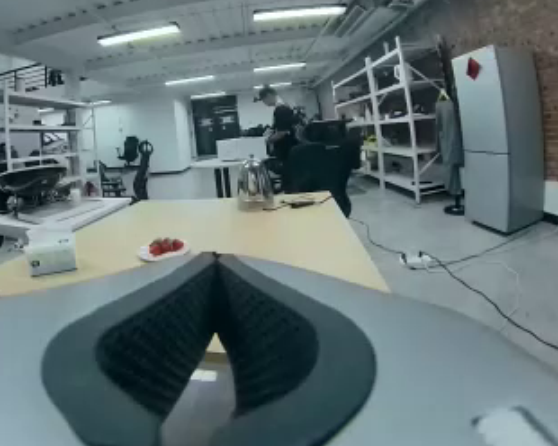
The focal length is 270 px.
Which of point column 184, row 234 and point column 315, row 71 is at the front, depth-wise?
point column 184, row 234
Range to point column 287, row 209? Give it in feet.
3.7
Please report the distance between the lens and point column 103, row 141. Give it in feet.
15.3
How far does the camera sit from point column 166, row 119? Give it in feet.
15.2
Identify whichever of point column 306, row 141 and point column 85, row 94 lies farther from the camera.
point column 85, row 94
